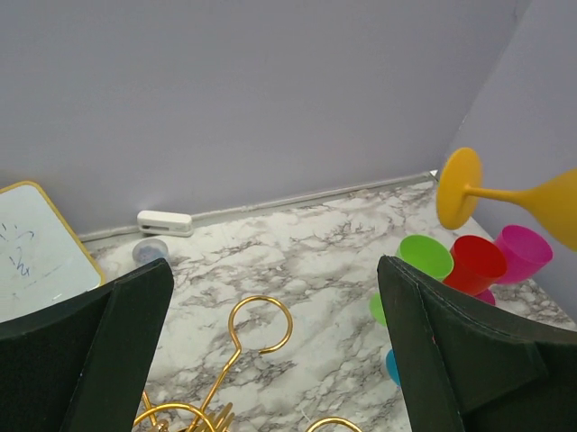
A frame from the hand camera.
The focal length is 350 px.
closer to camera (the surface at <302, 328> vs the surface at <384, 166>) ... the surface at <302, 328>
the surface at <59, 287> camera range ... 21.4 inches
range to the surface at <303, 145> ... 28.8 inches
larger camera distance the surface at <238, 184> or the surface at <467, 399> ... the surface at <238, 184>
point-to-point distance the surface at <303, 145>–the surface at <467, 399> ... 26.9 inches
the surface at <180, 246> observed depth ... 26.9 inches
